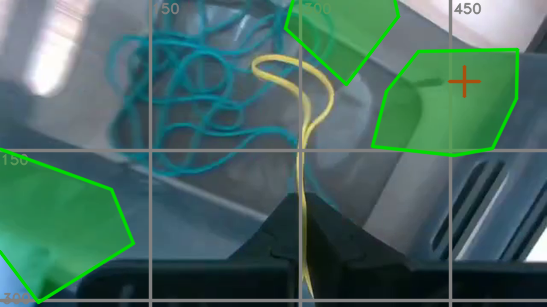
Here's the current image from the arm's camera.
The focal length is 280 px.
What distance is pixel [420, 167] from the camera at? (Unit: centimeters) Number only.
20.0
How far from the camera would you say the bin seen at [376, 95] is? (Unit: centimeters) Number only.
18.5
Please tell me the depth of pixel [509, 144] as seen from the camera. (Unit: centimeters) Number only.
20.5
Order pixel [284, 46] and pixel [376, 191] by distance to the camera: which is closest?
pixel [284, 46]
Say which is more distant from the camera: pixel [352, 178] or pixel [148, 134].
pixel [352, 178]
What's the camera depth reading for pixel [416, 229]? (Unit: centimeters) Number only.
20.8
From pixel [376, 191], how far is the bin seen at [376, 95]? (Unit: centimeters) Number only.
6.8
